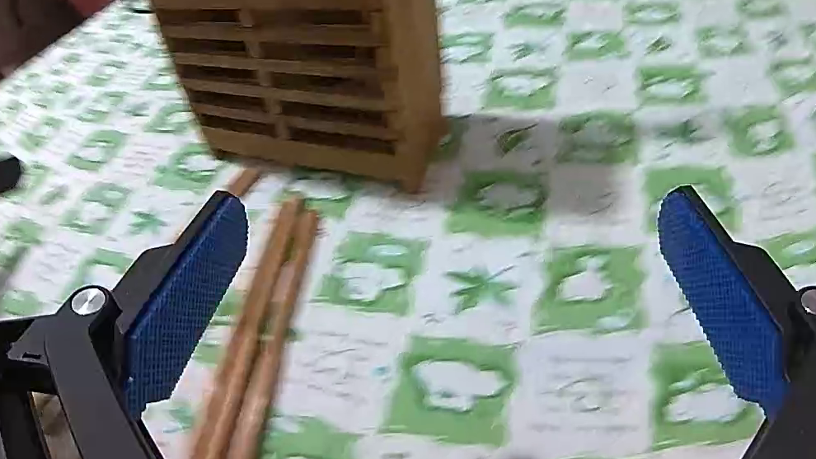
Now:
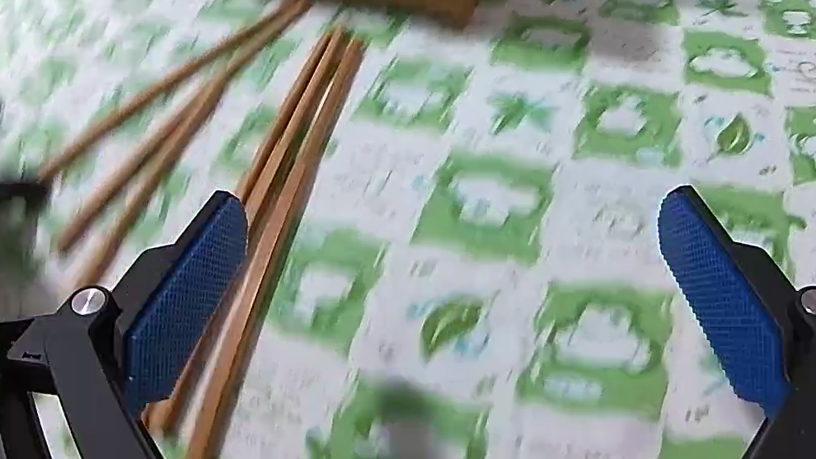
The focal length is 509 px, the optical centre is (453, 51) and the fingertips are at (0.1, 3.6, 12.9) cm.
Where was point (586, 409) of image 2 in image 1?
out of view
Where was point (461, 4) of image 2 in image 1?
[411, 170]
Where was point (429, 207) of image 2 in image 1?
[395, 394]
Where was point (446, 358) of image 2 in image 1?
out of view
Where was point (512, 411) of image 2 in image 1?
out of view
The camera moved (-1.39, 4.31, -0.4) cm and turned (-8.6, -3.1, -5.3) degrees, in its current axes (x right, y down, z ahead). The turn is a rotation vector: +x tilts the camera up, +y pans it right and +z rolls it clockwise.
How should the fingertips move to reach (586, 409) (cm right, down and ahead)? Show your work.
Match in image 1: out of view, so can't triangulate
Estimated depth ≈ 11.3 cm
Right of the camera ≈ 3.7 cm
Down from the camera ≈ 10.0 cm
From the fingertips = (right, down, depth) − fingertips = (3.7, 10.0, 11.3) − (0.1, 3.6, 12.9) = (3.6, 6.4, -1.6) cm
If I closed now, would that point be between the fingertips? no
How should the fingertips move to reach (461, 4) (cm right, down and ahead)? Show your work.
Match in image 1: (411, 170)
Lens distortion: small
Without the rotation = (411, 170) rotated by (8.6, 3.1, 5.3) degrees = (432, 88)
Shift in y = 88 − 4 = 84 px
Pixels from centre = 88 − 51 = 37 px
Depth = (focal length × move down − pixels from centre × move ahead) / shift = (509 × 4.31 − 37 × (-0.4)) / 84 = (2193.79 − (-14.8)) / 84 = 2208.59 / 84 = 26.3 cm
Right of the camera = (x − centre x) × depth / focal length = (461 − 453) × 26.3 / 509 = 0.4 cm
Down from the camera = (y − centre y) × depth / focal length = (4 − 51) × 26.3 / 509 = -2.4 cm
From the fingertips = (right, down, depth) − fingertips = (0.4, -2.4, 26.3) − (0.1, 3.6, 12.9) = (0.3, -6.0, 13.4) cm
If I closed now, would that point be between the fingertips? no
